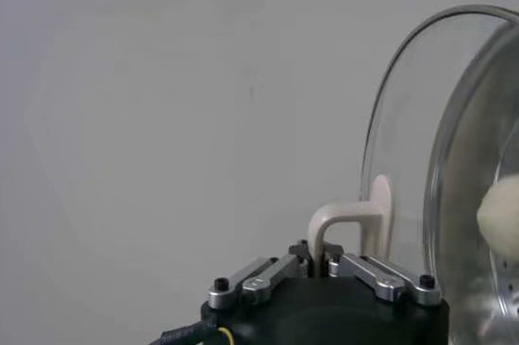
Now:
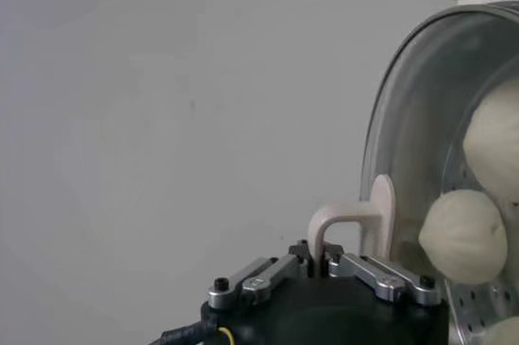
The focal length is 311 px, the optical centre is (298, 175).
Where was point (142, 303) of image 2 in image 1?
[182, 279]
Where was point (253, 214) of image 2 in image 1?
[296, 203]
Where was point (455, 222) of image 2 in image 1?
[515, 202]
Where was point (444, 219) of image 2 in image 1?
[504, 199]
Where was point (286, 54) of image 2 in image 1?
[341, 55]
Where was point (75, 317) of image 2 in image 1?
[119, 286]
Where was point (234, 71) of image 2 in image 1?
[291, 67]
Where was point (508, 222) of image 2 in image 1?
out of view
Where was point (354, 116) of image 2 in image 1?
[400, 118]
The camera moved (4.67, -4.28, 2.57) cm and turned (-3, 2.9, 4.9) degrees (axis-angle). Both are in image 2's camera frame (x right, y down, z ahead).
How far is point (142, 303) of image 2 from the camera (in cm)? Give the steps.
Match in image 1: (182, 279)
Lens distortion: small
Corrected for the turn = (182, 279) rotated by (3, -2.9, -4.9) degrees = (175, 273)
Disparity in x = 175 - 142 = 33 px
Pixels from centre = 175 - 298 = -123 px
Depth = (focal length * move right - pixels from centre * move ahead) / disparity = (311 * 4.67 - (-123) * 2.57) / 33 = (1452.37 - (-316.11)) / 33 = 1768.48 / 33 = 53.6 cm
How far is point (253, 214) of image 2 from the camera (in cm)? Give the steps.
Match in image 1: (296, 203)
Lens distortion: small
Corrected for the turn = (296, 203) rotated by (3, -2.9, -4.9) degrees = (282, 187)
Disparity in x = 282 - 253 = 29 px
Pixels from centre = 282 - 298 = -16 px
Depth = (focal length * move right - pixels from centre * move ahead) / disparity = (311 * 4.67 - (-16) * 2.57) / 29 = (1452.37 - (-41.12)) / 29 = 1493.49 / 29 = 51.5 cm
